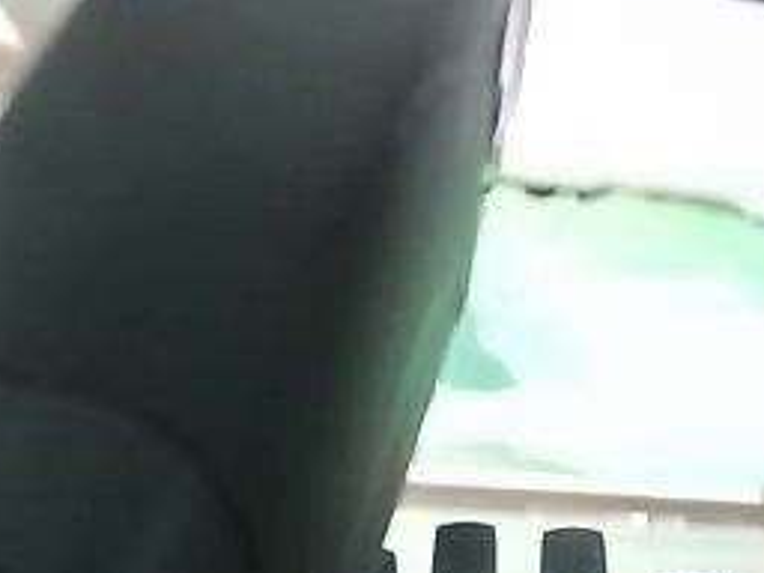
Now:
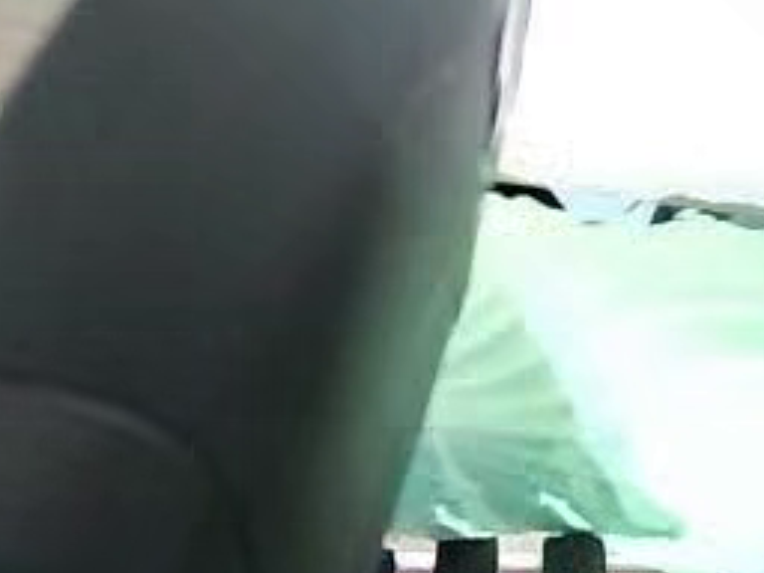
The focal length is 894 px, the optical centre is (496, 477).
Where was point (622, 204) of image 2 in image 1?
[570, 188]
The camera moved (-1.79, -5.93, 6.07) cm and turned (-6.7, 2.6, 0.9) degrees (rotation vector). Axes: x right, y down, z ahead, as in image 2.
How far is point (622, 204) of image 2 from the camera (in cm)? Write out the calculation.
Match in image 1: (570, 188)
Lens distortion: small
With the camera's turn undone = (570, 188) rotated by (6.7, -2.6, -0.9) degrees = (526, 68)
Parallax in y = 68 − 204 = -136 px
Pixels from centre = 68 − 477 = -409 px
Depth = (focal length × move down − pixels from centre × move ahead) / parallax = (894 × (-5.93) − (-409) × 6.07) / (-136) = (-5301.42 − (-2482.63)) / (-136) = -2818.79 / (-136) = 20.7 cm
